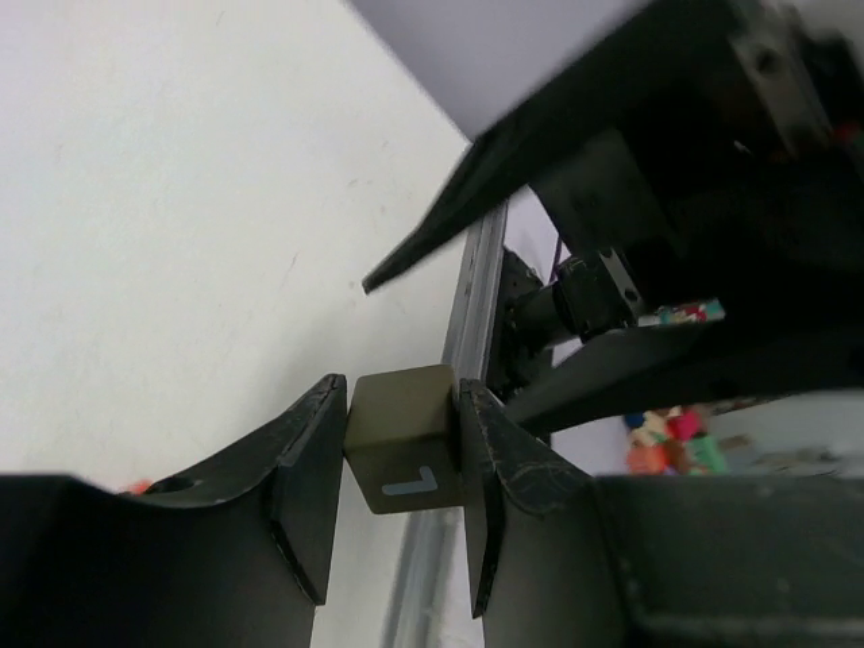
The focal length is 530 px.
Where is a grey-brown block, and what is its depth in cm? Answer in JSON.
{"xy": [400, 438], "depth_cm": 13.4}
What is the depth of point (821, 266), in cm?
13.8
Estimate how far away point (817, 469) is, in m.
2.158
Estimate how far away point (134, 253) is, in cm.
29.3
